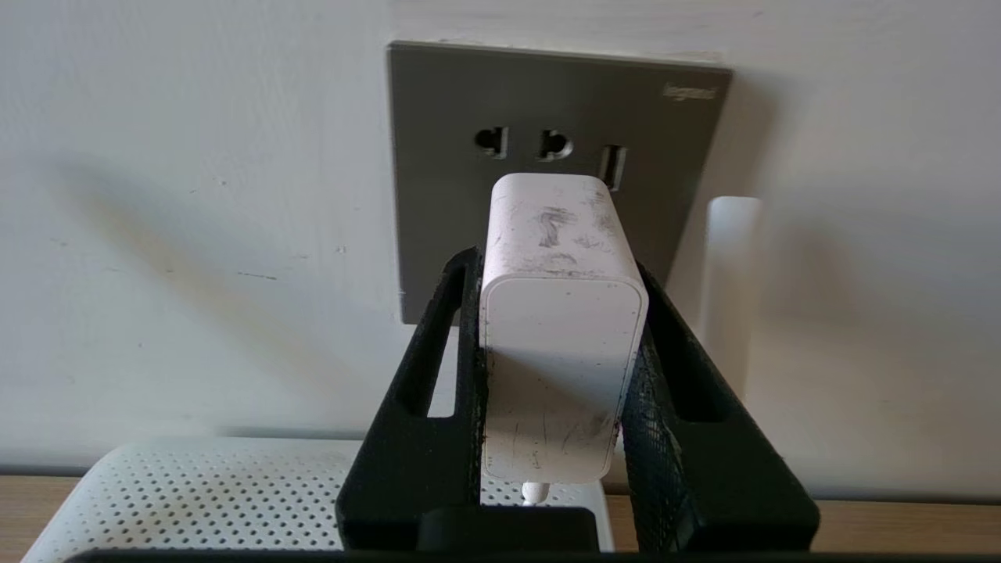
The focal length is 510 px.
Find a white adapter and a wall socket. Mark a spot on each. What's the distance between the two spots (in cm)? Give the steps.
White adapter: pixel (565, 294), depth ~ 9.3 cm
Wall socket: pixel (502, 110), depth ~ 13.7 cm
Difference in the image plane ~ 5.0 cm
Depth difference = 13.7 - 9.3 = 4.4 cm
Total distance = sqrt(difference in the image plane**2 + depth difference**2) = sqrt(5.0**2 + 4.4**2) = 6.7 cm
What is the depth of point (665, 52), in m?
0.14
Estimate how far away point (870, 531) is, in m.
0.23
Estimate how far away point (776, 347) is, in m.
0.20
